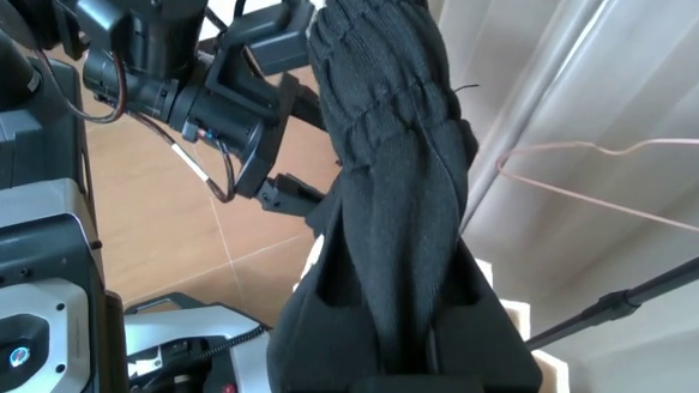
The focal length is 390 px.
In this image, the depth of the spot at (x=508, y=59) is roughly three feet.
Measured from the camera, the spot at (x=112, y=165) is five feet away.
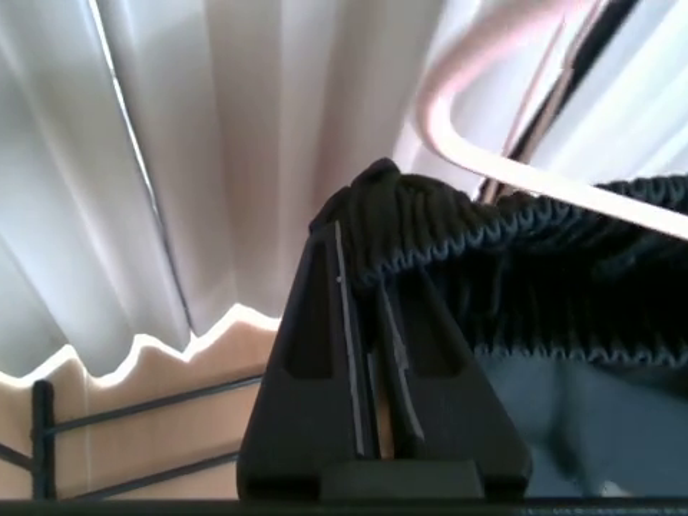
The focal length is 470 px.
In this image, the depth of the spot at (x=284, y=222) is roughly three feet.
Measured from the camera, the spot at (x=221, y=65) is two feet away.
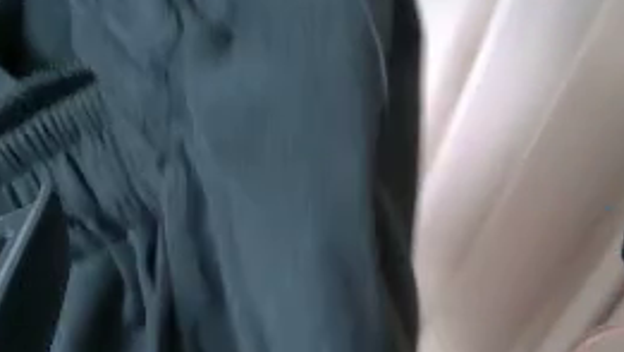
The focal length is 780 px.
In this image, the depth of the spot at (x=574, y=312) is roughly three feet.
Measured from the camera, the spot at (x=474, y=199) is four feet away.
